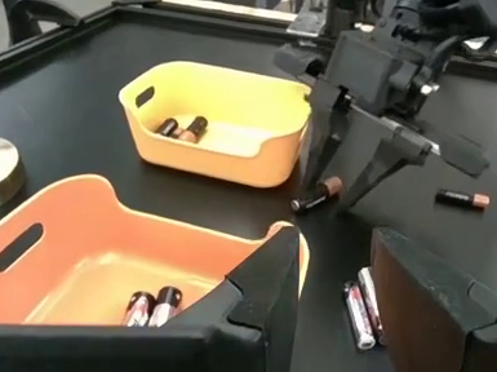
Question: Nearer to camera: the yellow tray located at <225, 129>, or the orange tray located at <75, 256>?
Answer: The orange tray

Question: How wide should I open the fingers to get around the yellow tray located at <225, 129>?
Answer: 16.0 centimetres

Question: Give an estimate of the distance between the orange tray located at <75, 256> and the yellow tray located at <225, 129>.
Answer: 20.5 centimetres

